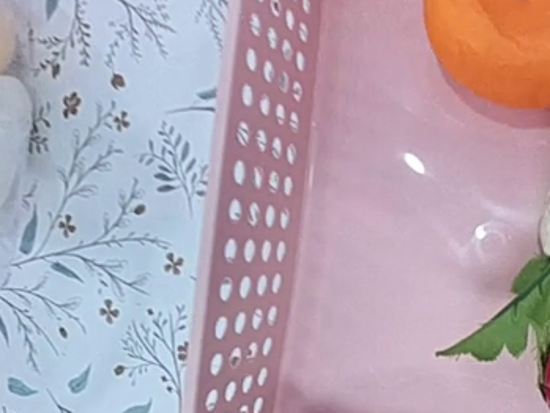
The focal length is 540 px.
**20 inches: is the spot at pixel (460, 377) farther than that from the camera?**
Nope.

**At what distance from the camera does the spot at pixel (241, 213) appear? Report lengths in inches. Just the number.**
8

**I'm trying to tell which is farther from the camera, the spot at pixel (216, 0) or the spot at pixel (238, 364).**
spot at pixel (216, 0)

**is the spot at pixel (320, 122) closer than 4.5 inches to the camera**
Nope.

**Depth to the spot at pixel (189, 267), please. Report lengths in inches. Just the number.**
11

**Tell me the distance from the camera to the spot at pixel (22, 103). Report lengths in inches. Just the number.**
13

